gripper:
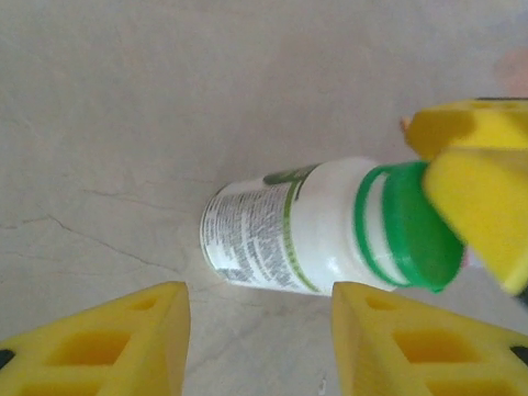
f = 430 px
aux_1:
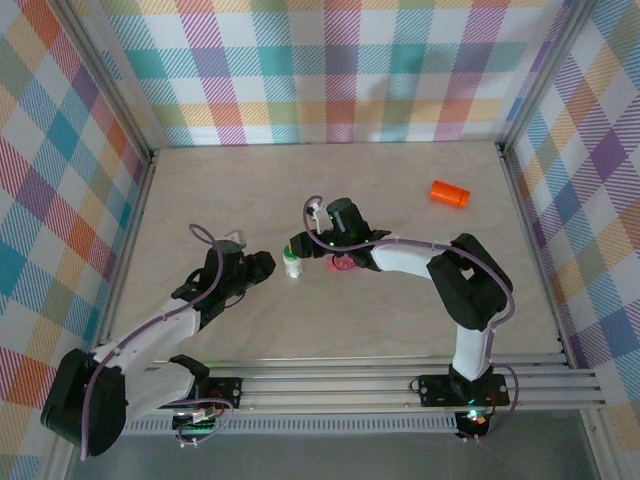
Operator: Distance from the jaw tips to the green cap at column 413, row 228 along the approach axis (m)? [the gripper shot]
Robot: 0.033 metres
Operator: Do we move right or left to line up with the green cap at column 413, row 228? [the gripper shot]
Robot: Right
